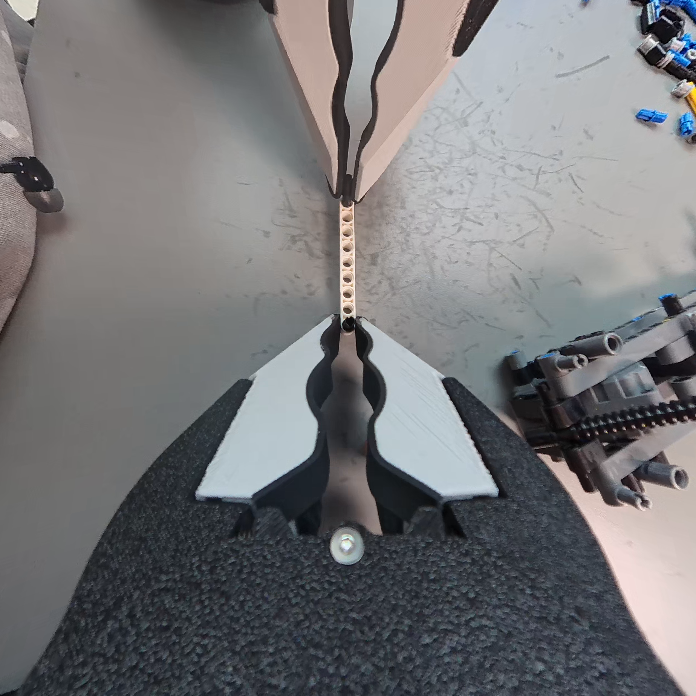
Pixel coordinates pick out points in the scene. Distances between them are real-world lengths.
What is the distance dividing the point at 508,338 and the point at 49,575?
0.777ft

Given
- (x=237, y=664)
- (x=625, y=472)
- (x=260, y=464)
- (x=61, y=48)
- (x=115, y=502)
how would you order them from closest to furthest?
(x=237, y=664) < (x=260, y=464) < (x=625, y=472) < (x=115, y=502) < (x=61, y=48)

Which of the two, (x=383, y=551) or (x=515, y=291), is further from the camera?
(x=515, y=291)

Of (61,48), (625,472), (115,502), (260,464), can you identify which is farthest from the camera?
(61,48)

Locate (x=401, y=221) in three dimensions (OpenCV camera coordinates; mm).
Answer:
(30, -70, 167)

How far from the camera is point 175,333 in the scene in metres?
0.146

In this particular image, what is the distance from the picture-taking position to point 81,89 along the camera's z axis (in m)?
0.157

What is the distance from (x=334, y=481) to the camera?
14.5cm

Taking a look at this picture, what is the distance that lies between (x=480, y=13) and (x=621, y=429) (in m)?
0.135

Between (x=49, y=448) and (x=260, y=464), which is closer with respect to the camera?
(x=260, y=464)

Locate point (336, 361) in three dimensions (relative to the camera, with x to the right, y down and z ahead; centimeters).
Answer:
(-0.6, 0.7, 15.3)

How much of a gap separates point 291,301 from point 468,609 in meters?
0.135

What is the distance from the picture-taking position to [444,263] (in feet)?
0.547

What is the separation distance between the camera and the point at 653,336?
0.394 ft

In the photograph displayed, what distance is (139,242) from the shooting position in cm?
15.0

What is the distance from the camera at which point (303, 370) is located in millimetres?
99

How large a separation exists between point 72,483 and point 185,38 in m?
0.232

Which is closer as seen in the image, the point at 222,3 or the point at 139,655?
the point at 139,655

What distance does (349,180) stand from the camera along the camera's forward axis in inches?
5.89

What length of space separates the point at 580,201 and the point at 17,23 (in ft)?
1.046

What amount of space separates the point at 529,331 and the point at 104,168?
0.236 metres

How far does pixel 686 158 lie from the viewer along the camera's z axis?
7.65 inches

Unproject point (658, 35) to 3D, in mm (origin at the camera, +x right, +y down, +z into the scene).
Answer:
(209, -210, 204)
